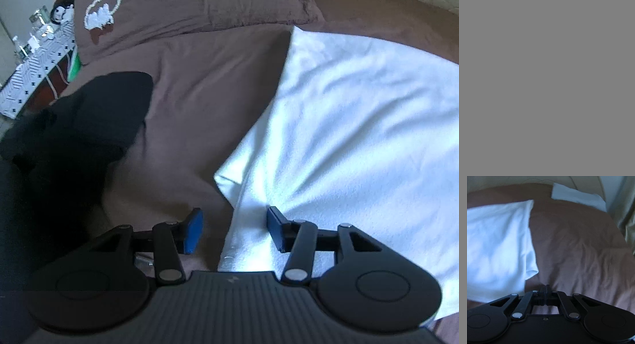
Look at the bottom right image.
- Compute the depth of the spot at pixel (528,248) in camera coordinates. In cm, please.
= 17.4
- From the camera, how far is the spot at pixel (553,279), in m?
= 0.156
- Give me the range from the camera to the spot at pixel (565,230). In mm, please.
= 216
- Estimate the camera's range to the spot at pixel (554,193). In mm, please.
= 315
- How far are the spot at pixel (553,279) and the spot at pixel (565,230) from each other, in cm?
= 12.3
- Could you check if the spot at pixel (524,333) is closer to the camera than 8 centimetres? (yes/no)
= yes
